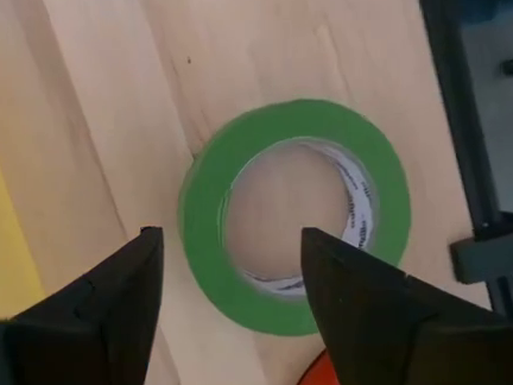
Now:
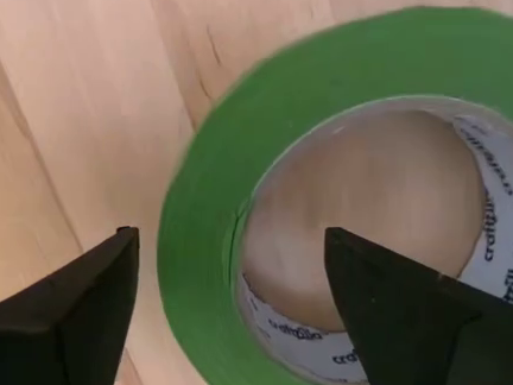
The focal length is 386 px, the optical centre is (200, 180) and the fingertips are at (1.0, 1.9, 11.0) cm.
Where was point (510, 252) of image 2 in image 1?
[360, 219]
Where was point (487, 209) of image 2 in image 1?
[349, 200]
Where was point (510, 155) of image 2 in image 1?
[354, 169]
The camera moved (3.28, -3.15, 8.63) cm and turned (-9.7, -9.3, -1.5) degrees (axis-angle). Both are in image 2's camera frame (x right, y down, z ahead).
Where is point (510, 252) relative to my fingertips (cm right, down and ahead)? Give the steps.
Match in image 1: (360, 219)
Lens distortion: small
Corrected for the turn = (360, 219) rotated by (9.7, 9.3, 1.5) degrees = (438, 159)
Parallax in y = 159 - 252 = -93 px
Pixels from centre = 159 - 180 = -21 px
Depth = (focal length × move down - pixels from centre × move ahead) / parallax = (386 × (-3.15) - (-21) × 8.63) / (-93) = (-1215.9 - (-181.23)) / (-93) = -1034.67 / (-93) = 11.1 cm
Right of the camera = (x - centre x) × depth / focal length = (510 - 200) × 11.1 / 386 = 8.9 cm
Down from the camera = (y - centre y) × depth / focal length = (252 - 180) × 11.1 / 386 = 2.1 cm
Offset = (right, down, depth) - fingertips = (8.9, 2.1, 11.1) - (1.0, 1.9, 11.0) = (7.9, 0.2, 0.1) cm
Between the fingers? no
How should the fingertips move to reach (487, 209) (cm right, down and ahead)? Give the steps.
Match in image 1: (349, 200)
Lens distortion: small
Corrected for the turn = (349, 200) rotated by (9.7, 9.3, 1.5) degrees = (428, 138)
Parallax in y = 138 - 209 = -71 px
Pixels from centre = 138 - 180 = -42 px
Depth = (focal length × move down - pixels from centre × move ahead) / parallax = (386 × (-3.15) - (-42) × 8.63) / (-71) = (-1215.9 - (-362.46)) / (-71) = -853.44 / (-71) = 12.0 cm
Right of the camera = (x - centre x) × depth / focal length = (487 - 200) × 12.0 / 386 = 8.9 cm
Down from the camera = (y - centre y) × depth / focal length = (209 - 180) × 12.0 / 386 = 0.9 cm
Offset = (right, down, depth) - fingertips = (8.9, 0.9, 12.0) - (1.0, 1.9, 11.0) = (7.9, -1.0, 1.0) cm
Between the fingers? no
